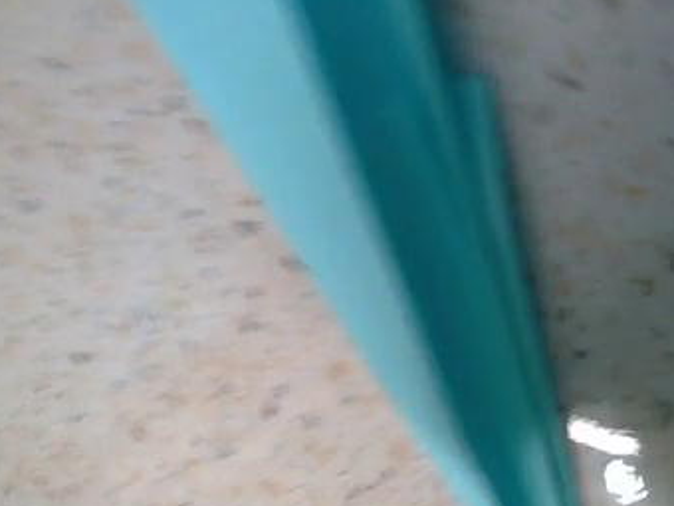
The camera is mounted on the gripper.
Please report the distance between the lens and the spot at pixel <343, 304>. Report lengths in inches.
Roughly 5.0 in from the viewpoint.
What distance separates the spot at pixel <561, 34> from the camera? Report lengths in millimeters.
Roughly 96 mm.
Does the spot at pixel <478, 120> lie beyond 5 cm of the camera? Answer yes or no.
yes
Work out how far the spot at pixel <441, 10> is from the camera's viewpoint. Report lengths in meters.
The camera is 0.106 m from the spot at pixel <441, 10>.
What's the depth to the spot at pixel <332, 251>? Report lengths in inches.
Maybe 4.9 in.
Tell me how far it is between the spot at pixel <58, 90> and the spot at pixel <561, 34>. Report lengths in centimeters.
It comes to 11.1 cm.
